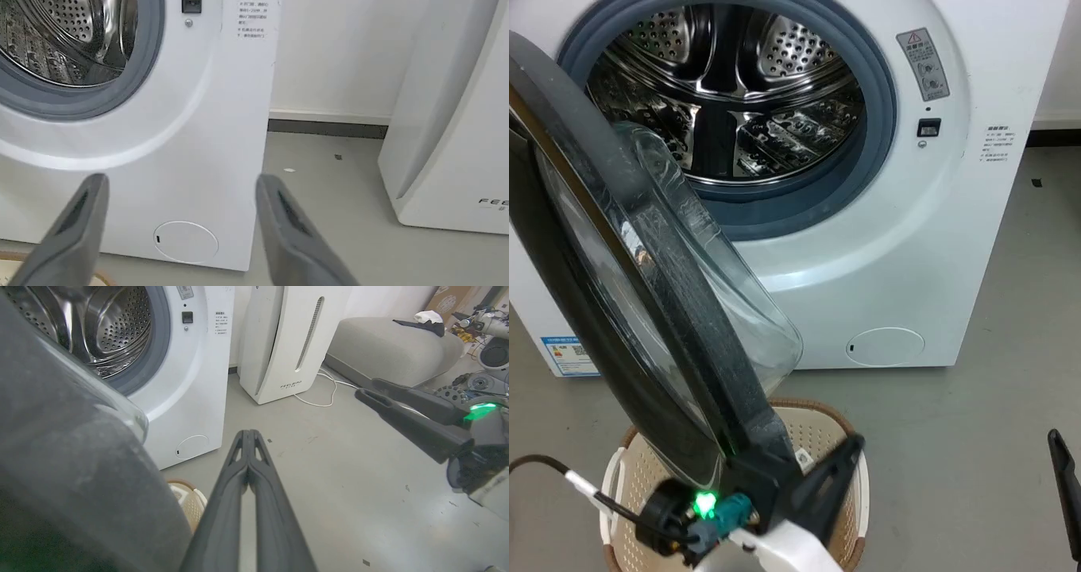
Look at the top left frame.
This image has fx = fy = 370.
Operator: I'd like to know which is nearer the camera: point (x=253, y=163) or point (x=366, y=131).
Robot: Point (x=253, y=163) is nearer.
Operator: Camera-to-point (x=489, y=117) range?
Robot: Estimated at 66.2 cm.
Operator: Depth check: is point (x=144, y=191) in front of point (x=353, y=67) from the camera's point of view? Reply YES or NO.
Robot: YES.
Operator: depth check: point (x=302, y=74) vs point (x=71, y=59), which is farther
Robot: That would be point (x=302, y=74).
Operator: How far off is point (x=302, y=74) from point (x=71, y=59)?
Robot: The distance is about 57.7 cm.
